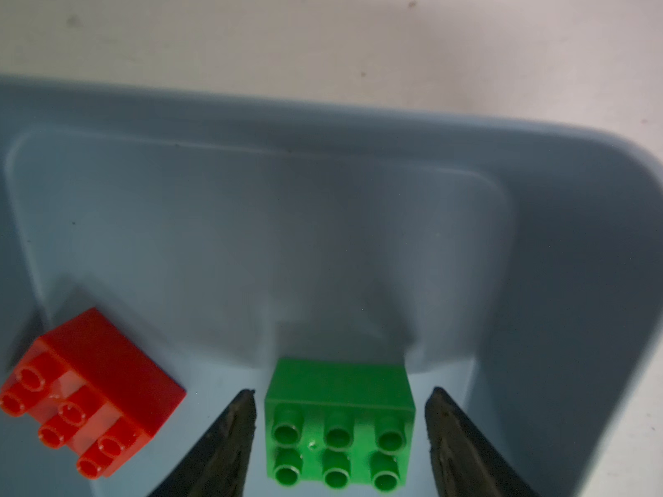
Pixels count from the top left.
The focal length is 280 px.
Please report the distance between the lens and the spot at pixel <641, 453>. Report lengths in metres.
Its depth is about 0.109 m.
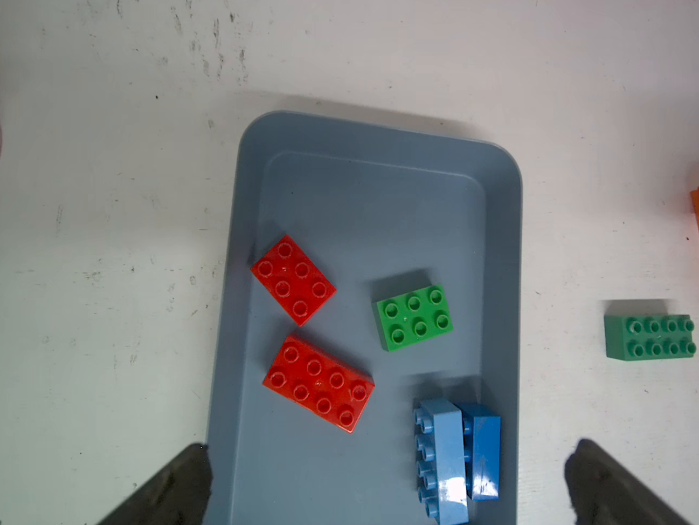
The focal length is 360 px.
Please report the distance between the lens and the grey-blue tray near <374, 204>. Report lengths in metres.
Its depth is about 0.267 m.
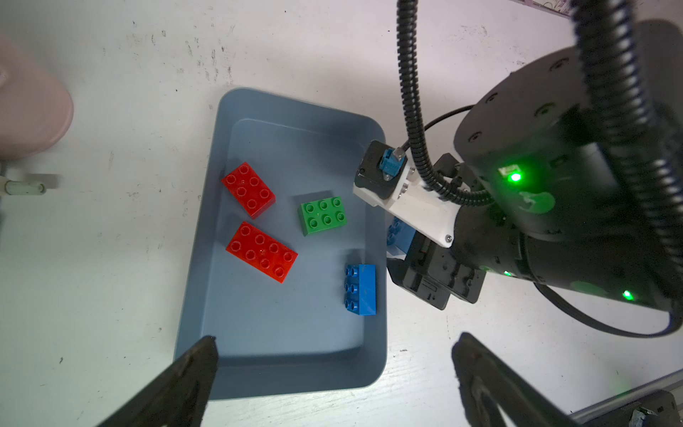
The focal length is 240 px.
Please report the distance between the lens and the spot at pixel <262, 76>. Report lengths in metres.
Its depth is about 0.306 m.
